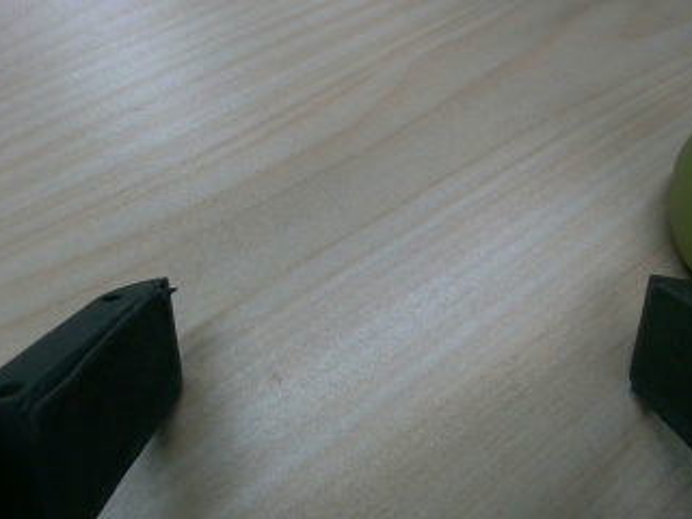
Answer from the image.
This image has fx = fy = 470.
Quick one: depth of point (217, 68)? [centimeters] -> roughly 14.2 centimeters
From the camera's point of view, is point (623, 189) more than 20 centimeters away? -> no
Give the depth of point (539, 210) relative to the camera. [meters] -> roughly 0.115 meters
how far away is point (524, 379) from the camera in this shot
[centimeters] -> roughly 9.6 centimeters
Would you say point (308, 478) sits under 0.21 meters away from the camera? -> yes
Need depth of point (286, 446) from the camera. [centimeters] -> roughly 9.2 centimeters
